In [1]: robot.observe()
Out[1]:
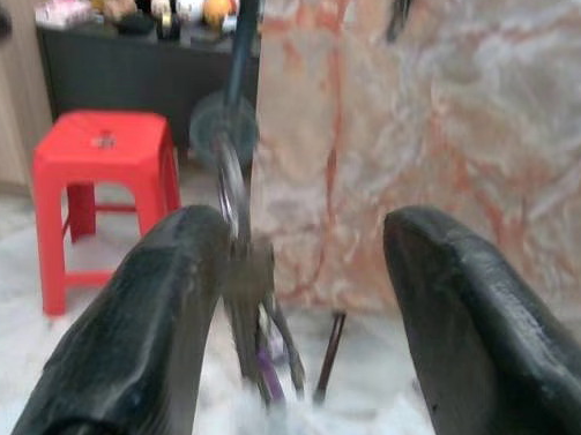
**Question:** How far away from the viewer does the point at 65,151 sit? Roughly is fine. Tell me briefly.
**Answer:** Roughly 101 centimetres from the viewpoint.

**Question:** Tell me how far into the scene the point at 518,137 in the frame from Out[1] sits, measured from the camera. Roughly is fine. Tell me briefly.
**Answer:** Approximately 77 centimetres.

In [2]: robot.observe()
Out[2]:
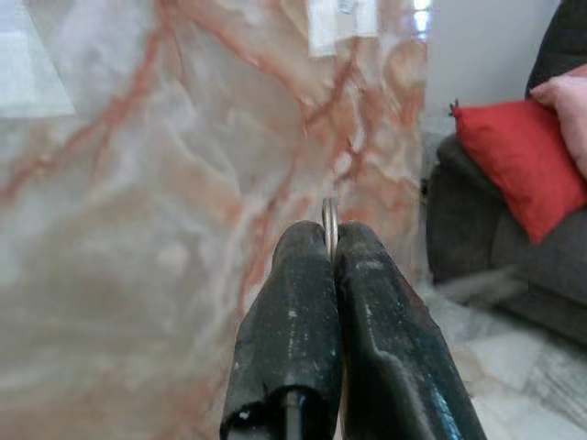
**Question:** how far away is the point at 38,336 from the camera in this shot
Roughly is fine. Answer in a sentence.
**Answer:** Its depth is about 24 centimetres.

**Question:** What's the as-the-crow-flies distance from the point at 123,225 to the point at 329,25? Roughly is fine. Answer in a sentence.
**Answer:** I get 26 centimetres.

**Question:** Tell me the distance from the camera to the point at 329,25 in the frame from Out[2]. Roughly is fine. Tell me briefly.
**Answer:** Estimated at 35 centimetres.

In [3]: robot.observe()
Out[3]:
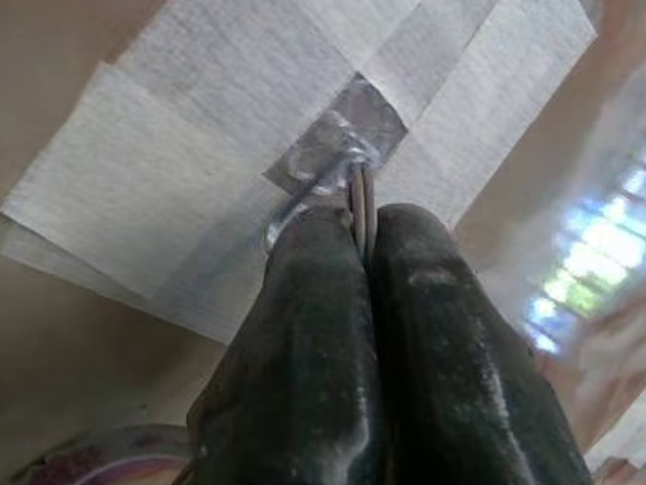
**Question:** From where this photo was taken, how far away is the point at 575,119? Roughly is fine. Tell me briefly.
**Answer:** Maybe 17 centimetres.

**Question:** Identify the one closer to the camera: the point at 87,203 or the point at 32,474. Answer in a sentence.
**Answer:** I'd say the point at 87,203.

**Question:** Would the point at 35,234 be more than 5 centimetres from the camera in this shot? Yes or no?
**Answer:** yes

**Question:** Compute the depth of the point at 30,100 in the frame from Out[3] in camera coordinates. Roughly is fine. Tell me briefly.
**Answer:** Maybe 9 centimetres.

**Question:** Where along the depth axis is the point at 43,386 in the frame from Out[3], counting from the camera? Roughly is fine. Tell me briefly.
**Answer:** Depth: 12 centimetres.

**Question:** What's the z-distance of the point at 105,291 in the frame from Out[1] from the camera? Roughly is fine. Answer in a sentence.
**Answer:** Its depth is about 6 centimetres.

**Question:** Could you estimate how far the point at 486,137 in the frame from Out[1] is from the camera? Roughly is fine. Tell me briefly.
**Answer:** Maybe 77 centimetres.

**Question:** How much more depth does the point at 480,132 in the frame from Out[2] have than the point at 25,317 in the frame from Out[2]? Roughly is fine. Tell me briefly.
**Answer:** Roughly 70 centimetres farther from the camera.

